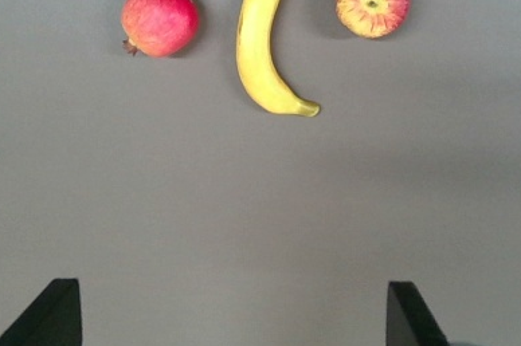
<question>If I jog the gripper right, will it be heading toward the apple at (372, 3)?</question>
<answer>Yes.</answer>
<question>Measured against the apple at (372, 3), does the banana at (263, 31) sit left or right in the frame?</question>
<answer>Left.</answer>
